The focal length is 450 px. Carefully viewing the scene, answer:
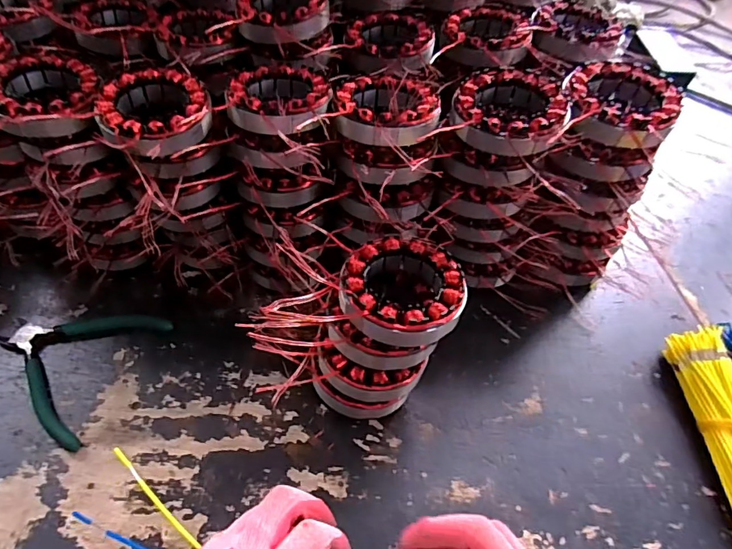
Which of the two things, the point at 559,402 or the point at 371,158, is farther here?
the point at 559,402

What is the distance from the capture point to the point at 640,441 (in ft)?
1.301

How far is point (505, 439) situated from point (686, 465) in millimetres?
139

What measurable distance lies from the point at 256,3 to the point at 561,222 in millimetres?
364

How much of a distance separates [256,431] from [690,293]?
1.506 ft

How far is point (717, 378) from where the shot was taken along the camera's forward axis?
409mm

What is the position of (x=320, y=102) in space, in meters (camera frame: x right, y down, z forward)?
(-0.038, -0.137, 0.358)

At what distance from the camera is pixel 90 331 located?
1.323 feet

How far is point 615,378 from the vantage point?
17.09 inches

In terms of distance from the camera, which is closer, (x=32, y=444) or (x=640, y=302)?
(x=32, y=444)

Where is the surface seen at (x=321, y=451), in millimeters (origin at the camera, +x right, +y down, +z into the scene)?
(-37, 141, 359)

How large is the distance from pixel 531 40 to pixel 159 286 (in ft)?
1.469

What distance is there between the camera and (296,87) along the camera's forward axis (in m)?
0.394

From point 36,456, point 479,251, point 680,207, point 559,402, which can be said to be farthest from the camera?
point 680,207

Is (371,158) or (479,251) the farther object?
(479,251)

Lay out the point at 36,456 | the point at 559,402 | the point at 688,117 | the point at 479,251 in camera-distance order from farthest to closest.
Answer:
the point at 688,117 > the point at 479,251 > the point at 559,402 > the point at 36,456

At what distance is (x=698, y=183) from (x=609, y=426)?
396 mm

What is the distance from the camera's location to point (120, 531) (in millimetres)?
300

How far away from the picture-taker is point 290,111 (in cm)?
34.4

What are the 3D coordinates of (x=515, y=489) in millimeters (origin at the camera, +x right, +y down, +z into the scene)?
(112, 164, 359)

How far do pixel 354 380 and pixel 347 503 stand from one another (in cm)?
9.0

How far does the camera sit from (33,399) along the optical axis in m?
0.346

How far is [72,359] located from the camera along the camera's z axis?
38.5cm
